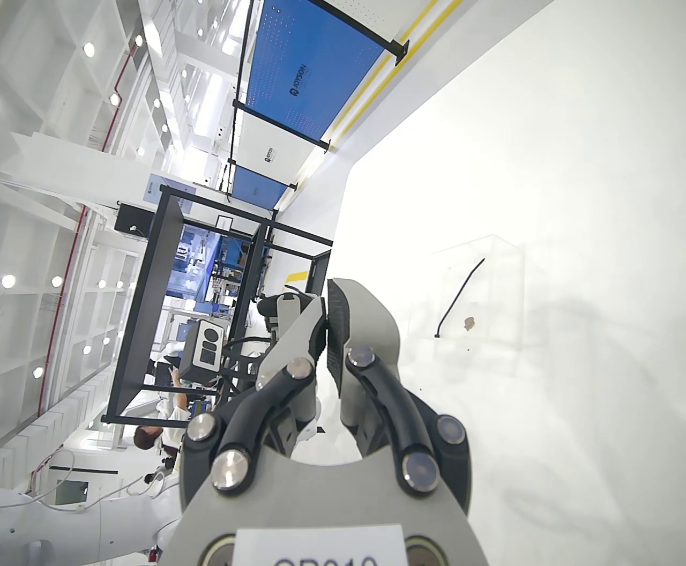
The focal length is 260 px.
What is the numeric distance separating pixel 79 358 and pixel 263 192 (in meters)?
4.225

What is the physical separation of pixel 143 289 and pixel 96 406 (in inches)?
216.22

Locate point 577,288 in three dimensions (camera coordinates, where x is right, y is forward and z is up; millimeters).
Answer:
(183, 182, 3)

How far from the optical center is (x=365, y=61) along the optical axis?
1838 mm

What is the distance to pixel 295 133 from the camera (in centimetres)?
267.9

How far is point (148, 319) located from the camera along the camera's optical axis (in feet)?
3.189

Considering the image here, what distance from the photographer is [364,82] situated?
2.099 m

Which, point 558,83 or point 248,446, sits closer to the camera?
point 248,446

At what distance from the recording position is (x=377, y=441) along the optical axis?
0.075 metres

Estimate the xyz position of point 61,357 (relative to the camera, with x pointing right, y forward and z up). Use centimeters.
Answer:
(-425.0, 379.7, -100.6)

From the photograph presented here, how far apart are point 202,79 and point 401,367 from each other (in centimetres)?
614.1

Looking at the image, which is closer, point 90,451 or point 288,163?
point 288,163

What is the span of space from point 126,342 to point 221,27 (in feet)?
18.918

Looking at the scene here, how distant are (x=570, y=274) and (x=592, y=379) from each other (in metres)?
0.076

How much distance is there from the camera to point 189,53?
12.409 ft

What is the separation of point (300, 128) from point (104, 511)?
3043 millimetres

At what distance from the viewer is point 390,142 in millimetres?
499

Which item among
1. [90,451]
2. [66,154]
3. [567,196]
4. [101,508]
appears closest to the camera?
[567,196]

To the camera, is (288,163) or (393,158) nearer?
(393,158)

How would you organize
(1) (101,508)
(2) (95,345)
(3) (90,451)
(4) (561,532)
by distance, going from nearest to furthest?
(4) (561,532) < (1) (101,508) < (3) (90,451) < (2) (95,345)

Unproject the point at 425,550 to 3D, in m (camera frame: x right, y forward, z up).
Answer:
(0.018, 0.048, -0.050)

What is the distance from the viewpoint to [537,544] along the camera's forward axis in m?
0.166

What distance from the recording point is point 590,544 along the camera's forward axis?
0.140m
